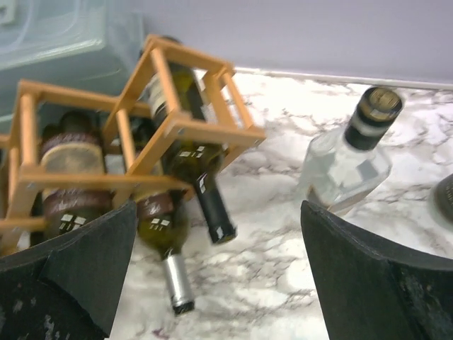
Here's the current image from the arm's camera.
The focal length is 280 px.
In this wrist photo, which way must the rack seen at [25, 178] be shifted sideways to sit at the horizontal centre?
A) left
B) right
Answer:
B
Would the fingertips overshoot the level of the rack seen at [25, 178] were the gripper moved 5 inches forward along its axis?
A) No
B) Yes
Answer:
B
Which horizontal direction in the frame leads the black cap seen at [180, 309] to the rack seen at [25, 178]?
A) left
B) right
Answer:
A
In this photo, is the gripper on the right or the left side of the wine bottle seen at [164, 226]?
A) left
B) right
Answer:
B
